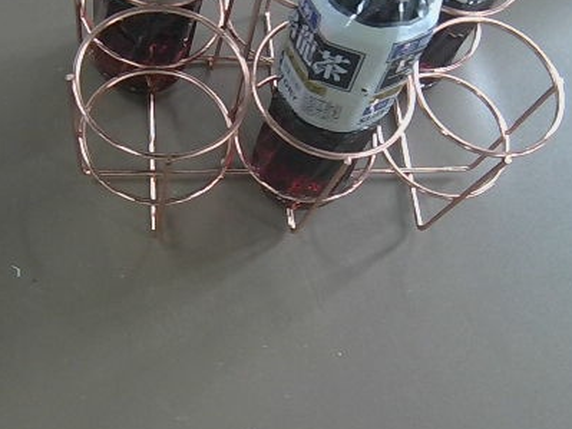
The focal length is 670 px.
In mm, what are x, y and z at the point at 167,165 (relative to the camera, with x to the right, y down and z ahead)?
(-76, -31, 422)

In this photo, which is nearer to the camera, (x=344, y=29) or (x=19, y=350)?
(x=344, y=29)

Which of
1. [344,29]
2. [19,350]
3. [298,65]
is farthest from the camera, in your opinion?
[19,350]

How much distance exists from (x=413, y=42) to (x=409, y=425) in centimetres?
23.5

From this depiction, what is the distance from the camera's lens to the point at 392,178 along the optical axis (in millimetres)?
469

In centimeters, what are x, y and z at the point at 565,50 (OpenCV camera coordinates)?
(22.3, -13.1, 54.6)

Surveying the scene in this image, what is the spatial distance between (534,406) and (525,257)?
0.10 meters

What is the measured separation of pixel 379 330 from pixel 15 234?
23.3 cm

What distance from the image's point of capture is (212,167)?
17.34 inches

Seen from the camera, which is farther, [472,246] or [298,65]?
[472,246]

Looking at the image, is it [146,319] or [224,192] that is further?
[224,192]

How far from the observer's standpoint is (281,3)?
48.1 cm

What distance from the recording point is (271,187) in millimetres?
400

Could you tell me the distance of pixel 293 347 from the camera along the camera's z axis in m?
0.41

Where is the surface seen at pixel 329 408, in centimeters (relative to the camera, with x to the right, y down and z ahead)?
(2.6, 11.6, 40.2)

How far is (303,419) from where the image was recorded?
396 millimetres

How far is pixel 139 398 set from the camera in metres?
0.38

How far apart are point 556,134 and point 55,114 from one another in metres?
0.36

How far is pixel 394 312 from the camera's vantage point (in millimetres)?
434

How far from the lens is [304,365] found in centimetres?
40.8

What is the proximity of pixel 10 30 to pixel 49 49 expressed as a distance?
0.03m

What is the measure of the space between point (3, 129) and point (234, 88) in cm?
15.6

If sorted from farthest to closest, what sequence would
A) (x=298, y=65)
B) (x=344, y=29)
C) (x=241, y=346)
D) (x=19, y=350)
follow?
1. (x=241, y=346)
2. (x=19, y=350)
3. (x=298, y=65)
4. (x=344, y=29)
